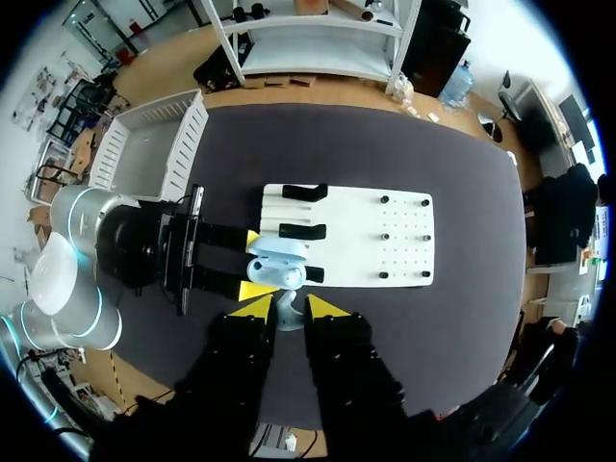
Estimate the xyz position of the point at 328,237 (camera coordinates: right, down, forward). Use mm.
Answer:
(50, 20, 309)

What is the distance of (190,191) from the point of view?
0.35 m

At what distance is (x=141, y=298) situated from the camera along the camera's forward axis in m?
0.32

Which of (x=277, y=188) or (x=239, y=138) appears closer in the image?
(x=277, y=188)

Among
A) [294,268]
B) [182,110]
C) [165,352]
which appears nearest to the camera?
[294,268]

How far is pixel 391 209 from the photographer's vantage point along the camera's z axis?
1.009 feet

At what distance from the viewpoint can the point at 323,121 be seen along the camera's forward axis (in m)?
0.35

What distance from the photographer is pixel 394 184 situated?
32.0 centimetres

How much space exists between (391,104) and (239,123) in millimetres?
1300

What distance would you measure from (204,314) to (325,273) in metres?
0.22

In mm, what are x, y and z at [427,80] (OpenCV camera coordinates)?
(997, -1095, 1003)

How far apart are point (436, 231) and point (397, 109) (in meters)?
1.28

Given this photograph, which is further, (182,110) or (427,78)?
(427,78)

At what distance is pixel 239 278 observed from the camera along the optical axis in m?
0.17

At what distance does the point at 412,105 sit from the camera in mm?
1139

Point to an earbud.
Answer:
(290, 312)

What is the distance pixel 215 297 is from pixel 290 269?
224 millimetres

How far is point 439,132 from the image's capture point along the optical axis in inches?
12.95
